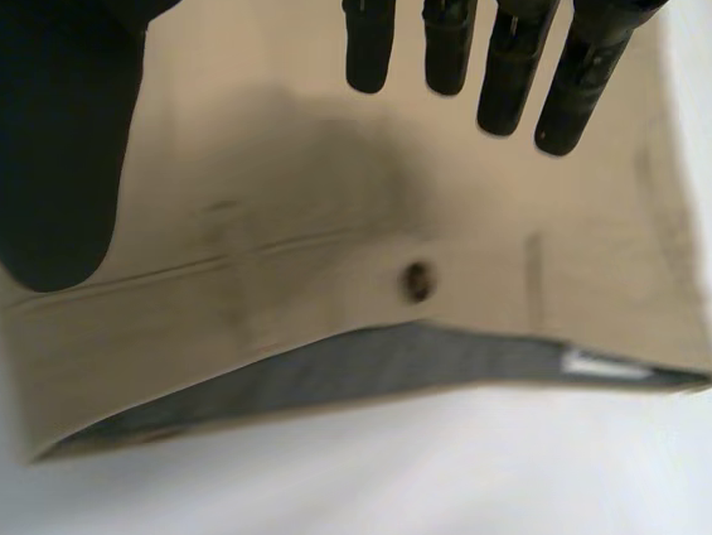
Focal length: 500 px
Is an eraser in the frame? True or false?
false
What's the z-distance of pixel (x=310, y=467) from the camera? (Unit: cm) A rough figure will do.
24
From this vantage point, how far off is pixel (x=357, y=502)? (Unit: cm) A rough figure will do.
24
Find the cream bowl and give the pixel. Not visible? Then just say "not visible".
not visible
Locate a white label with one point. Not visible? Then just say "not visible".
(x=601, y=366)
